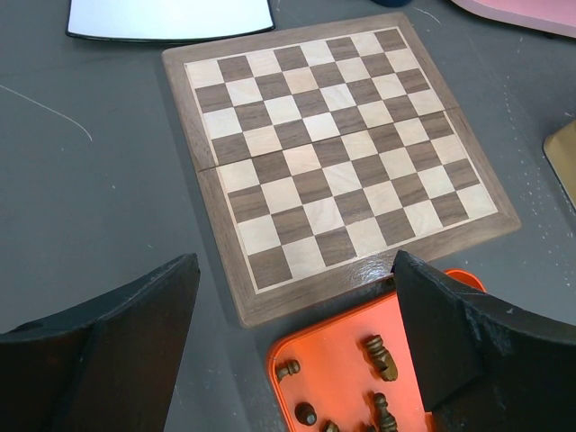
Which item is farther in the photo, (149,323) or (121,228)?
(121,228)

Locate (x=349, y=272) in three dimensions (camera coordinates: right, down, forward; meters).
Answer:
(0.049, 0.048, 0.305)

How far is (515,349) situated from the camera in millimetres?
65

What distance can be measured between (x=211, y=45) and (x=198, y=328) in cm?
28.2

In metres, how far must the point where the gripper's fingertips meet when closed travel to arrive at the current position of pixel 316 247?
0.161

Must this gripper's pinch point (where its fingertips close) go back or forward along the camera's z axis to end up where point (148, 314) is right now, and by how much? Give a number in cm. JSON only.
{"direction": "back", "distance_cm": 4.8}

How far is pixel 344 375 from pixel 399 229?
5.40 inches

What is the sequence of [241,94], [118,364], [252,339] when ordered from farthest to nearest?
[241,94], [252,339], [118,364]

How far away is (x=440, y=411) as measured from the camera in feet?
0.330

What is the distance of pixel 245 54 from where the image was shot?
0.367 m

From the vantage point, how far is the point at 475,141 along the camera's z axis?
1.210ft

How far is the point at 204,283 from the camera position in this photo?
0.309 metres

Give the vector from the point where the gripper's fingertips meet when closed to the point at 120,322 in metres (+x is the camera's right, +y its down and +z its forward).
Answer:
(-0.043, 0.007, -0.064)

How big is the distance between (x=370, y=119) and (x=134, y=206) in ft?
0.806

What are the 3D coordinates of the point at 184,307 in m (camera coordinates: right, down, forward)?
(-0.040, 0.034, 0.130)

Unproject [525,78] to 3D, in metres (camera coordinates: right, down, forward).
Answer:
(0.297, -0.176, 0.444)

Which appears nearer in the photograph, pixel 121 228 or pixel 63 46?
pixel 121 228

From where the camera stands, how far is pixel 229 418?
278 millimetres

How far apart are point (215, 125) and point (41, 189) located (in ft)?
0.552

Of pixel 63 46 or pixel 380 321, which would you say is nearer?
pixel 380 321

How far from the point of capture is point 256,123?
0.340 meters

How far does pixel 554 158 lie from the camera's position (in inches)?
15.62

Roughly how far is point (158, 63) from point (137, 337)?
36.0cm

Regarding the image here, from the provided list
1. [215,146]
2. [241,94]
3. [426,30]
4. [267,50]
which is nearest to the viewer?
[215,146]

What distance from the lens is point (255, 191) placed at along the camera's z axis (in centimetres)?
31.7

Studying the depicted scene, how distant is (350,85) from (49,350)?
14.34 inches

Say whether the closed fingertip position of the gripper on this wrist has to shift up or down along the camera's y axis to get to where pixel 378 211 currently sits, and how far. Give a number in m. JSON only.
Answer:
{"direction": "up", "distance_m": 0.024}
